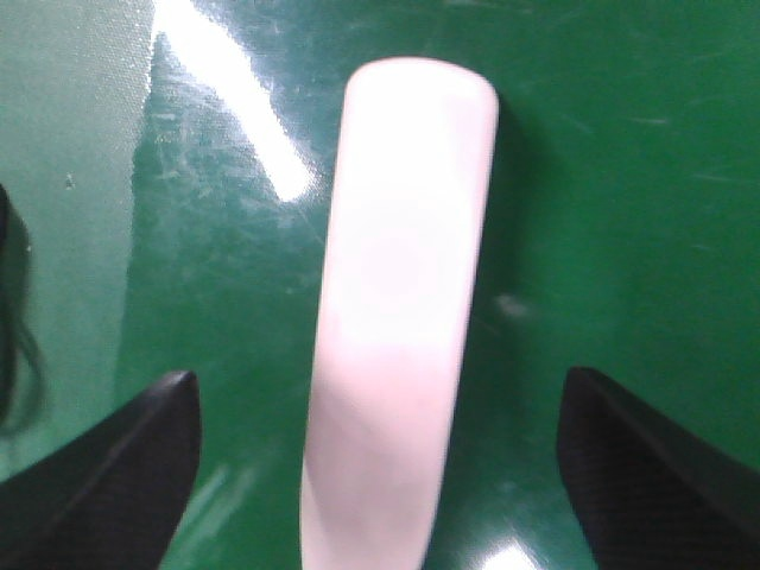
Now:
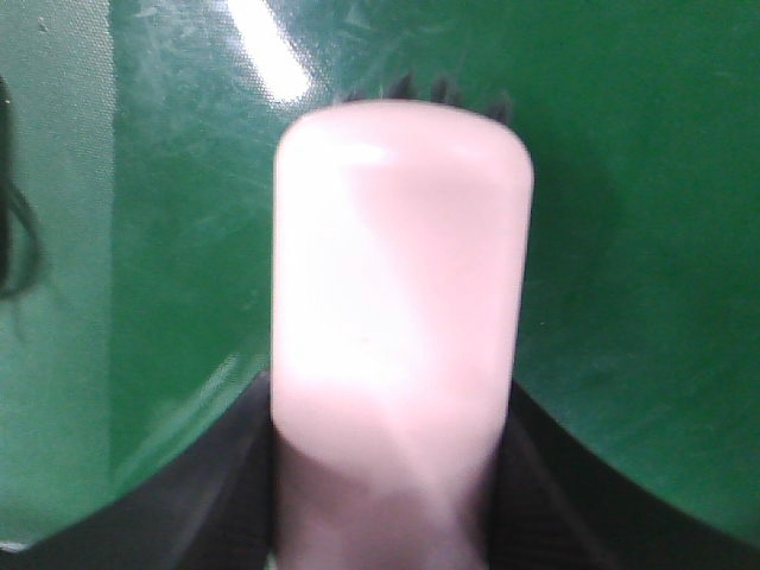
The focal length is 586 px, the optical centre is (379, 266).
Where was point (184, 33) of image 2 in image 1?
[202, 194]
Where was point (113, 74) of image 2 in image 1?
[132, 227]
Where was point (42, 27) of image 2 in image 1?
[69, 184]
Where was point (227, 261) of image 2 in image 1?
[227, 405]
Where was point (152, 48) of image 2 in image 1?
[171, 206]
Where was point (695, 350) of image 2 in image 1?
hidden
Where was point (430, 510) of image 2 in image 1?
out of view
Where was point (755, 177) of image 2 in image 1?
[739, 341]
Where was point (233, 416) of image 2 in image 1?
on the gripper
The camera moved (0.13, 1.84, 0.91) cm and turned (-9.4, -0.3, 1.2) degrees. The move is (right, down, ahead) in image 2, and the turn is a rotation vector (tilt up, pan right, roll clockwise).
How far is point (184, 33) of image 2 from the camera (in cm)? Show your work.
Same point in image 1: (202, 194)
Lens distortion: small
With the camera's turn undone = (202, 194) rotated by (9.4, 0.3, -1.2) degrees = (197, 98)
Shift in y = 98 − 33 = 65 px
Pixels from centre = 98 − 266 = -168 px
Depth = (focal length × move down − pixels from centre × move ahead) / shift = (586 × 1.84 − (-168) × 0.91) / 65 = (1078.24 − (-152.88)) / 65 = 1231.12 / 65 = 18.9 cm
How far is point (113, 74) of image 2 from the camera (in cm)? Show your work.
Same point in image 1: (132, 227)
Lens distortion: small
With the camera's turn undone = (132, 227) rotated by (9.4, 0.3, -1.2) degrees = (128, 134)
Shift in y = 134 − 74 = 60 px
Pixels from centre = 134 − 266 = -132 px
Depth = (focal length × move down − pixels from centre × move ahead) / shift = (586 × 1.84 − (-132) × 0.91) / 60 = (1078.24 − (-120.12)) / 60 = 1198.36 / 60 = 20.0 cm
